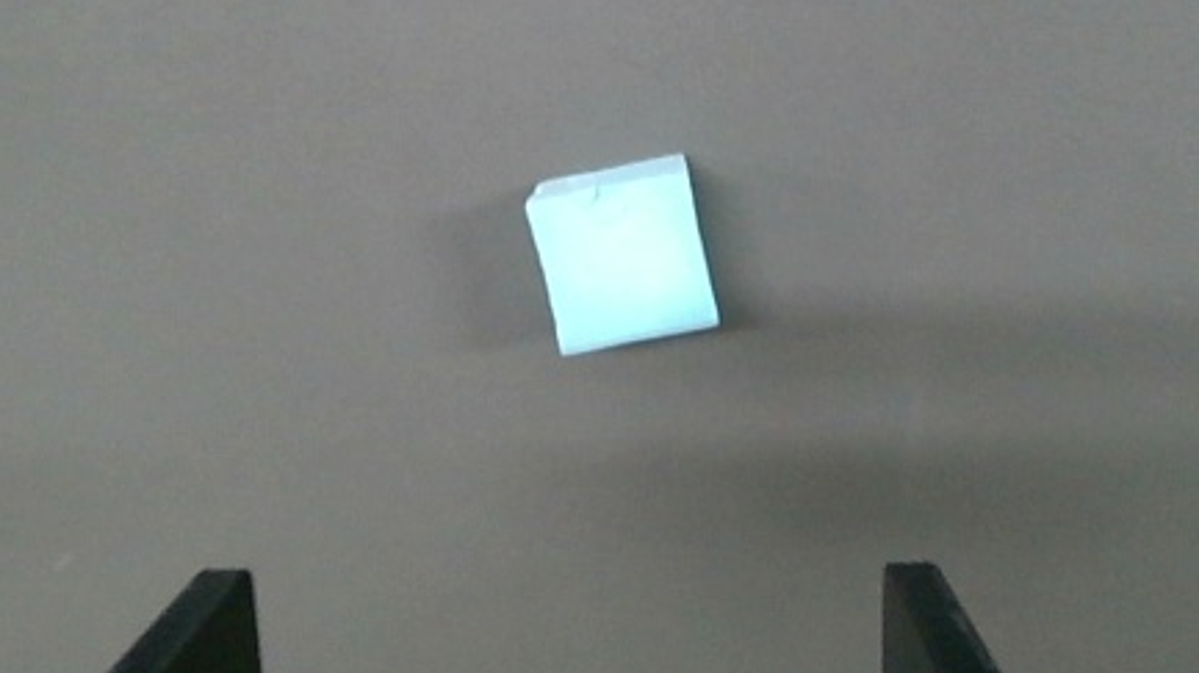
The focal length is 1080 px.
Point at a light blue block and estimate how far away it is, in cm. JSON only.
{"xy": [618, 239], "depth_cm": 40.2}
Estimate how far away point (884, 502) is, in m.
0.47
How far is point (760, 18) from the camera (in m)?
0.44
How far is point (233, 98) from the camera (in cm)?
44.6
